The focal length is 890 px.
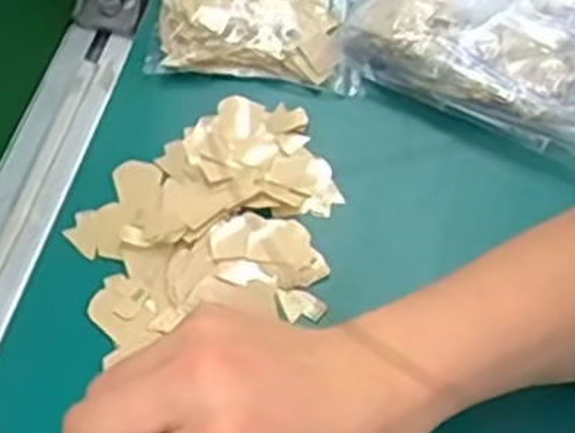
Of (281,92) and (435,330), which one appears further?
(281,92)

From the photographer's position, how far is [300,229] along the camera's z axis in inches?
17.06

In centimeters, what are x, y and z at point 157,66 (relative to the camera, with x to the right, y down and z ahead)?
(-6.8, -8.0, 47.5)

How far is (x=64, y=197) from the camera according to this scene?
44.5cm

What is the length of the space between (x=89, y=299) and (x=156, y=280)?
31 mm

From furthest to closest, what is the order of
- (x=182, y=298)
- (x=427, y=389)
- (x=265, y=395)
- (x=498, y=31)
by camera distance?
(x=498, y=31) → (x=182, y=298) → (x=427, y=389) → (x=265, y=395)

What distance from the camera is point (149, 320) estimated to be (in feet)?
1.34

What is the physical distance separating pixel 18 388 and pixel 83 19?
21.3 centimetres

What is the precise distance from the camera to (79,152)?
18.07 inches

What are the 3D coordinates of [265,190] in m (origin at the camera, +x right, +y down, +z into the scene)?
(-0.011, -0.013, 0.440)

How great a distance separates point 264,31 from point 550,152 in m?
0.16

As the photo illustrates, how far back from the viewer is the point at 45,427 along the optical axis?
15.32 inches

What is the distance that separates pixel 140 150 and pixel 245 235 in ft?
0.25

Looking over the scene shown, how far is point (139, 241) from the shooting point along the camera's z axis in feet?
1.40

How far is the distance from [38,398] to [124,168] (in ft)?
0.40

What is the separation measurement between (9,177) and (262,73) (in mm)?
140

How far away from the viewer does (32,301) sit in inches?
16.37

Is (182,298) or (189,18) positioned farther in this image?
(189,18)

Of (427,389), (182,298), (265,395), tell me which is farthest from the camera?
(182,298)

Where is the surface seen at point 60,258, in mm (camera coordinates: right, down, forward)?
(-107, 20, 427)

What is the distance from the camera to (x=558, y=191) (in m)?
0.46

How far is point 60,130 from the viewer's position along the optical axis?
46.7cm

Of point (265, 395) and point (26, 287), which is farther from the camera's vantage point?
point (26, 287)
